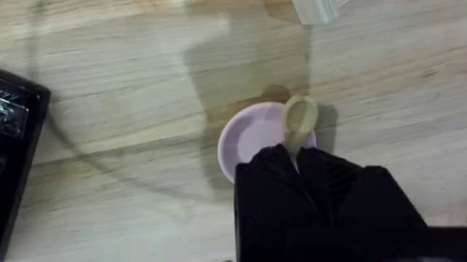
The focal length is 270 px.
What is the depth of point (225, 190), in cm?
23.7
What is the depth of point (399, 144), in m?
0.232
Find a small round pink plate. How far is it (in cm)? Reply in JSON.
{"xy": [244, 142], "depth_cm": 21.2}
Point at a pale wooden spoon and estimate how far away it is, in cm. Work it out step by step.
Pixel: (298, 124)
Edge pixels: (283, 125), (315, 126)
Size in the image = √((315 - 283)² + (126 - 125)²) = 32 px
True size ≈ 2.5 cm
Distance = focal length × true size / size in the image = 270 × 2.5 / 32 = 21.1 cm
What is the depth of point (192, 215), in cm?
24.4
